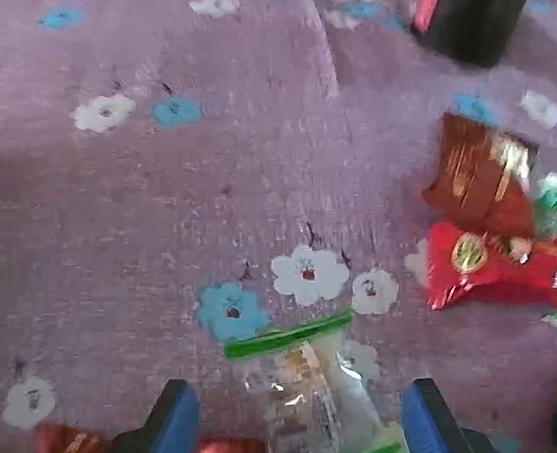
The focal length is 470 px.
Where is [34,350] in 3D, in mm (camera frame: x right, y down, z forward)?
(-80, 38, 133)

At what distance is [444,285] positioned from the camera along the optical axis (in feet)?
0.52

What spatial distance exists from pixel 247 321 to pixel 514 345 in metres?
0.10

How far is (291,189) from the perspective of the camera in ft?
0.58

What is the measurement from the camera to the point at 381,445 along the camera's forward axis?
0.412 feet

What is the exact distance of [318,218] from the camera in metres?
0.17

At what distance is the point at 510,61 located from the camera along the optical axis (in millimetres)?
246

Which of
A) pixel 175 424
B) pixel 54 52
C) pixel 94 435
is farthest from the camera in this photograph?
pixel 54 52

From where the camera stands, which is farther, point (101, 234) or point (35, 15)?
point (35, 15)

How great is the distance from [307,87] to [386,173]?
0.06 meters

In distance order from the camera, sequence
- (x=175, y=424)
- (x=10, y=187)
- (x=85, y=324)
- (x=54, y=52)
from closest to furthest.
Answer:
(x=175, y=424) → (x=85, y=324) → (x=10, y=187) → (x=54, y=52)

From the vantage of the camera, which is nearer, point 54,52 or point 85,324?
point 85,324

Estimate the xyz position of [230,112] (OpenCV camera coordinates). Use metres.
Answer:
(-0.021, -0.049, 0.195)

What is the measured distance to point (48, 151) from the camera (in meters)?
0.17

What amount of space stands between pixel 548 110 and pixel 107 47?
0.784 ft

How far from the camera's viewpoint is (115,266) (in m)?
0.15

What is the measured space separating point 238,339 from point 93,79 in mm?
139

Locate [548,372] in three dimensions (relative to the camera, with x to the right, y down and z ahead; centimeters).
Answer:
(10.3, 5.4, 15.1)

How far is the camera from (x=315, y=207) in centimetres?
17.5

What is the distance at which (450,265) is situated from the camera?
0.16 metres

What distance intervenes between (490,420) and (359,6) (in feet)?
0.75

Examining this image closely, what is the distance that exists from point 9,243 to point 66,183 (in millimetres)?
32
